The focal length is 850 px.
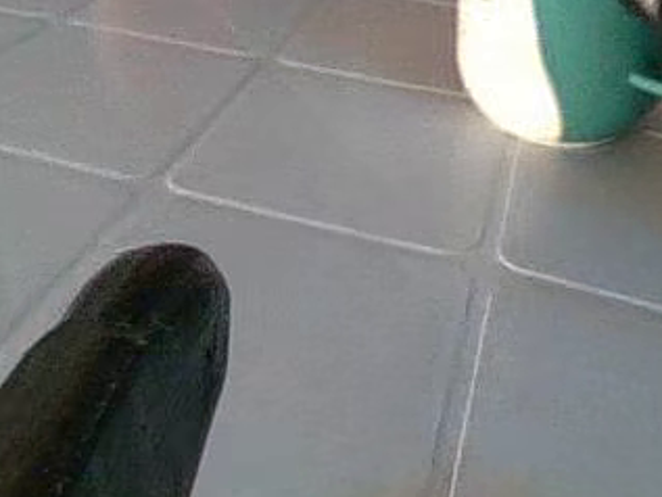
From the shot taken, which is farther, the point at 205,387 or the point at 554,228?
the point at 554,228

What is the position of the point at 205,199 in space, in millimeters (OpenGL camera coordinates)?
(-37, 15, -264)

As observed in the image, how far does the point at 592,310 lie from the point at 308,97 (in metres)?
0.154

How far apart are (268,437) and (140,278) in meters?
0.097

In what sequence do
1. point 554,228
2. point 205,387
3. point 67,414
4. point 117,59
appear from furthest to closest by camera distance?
point 117,59 > point 554,228 > point 205,387 > point 67,414

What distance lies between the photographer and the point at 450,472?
0.559 feet

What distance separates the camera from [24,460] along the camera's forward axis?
0.066 metres

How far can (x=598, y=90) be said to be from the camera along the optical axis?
0.267 m

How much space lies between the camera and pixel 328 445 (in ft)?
0.583

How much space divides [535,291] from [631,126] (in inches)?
3.96

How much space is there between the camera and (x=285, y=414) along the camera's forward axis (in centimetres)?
18.6

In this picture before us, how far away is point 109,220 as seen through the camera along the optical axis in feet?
0.834

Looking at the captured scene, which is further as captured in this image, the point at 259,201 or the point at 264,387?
the point at 259,201

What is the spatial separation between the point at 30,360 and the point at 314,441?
4.20 inches

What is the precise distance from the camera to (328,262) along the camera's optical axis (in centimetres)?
23.4

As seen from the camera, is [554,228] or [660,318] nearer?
[660,318]

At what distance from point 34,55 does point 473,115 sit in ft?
0.594

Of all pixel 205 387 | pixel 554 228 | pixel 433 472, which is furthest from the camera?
pixel 554 228

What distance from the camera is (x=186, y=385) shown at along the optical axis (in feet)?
0.292

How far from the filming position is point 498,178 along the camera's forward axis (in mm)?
273

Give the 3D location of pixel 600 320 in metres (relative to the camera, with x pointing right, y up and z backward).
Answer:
(0.068, -0.018, -0.210)

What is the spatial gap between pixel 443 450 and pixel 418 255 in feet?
0.238

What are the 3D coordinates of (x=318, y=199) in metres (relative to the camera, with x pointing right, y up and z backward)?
(-0.003, 0.015, -0.263)
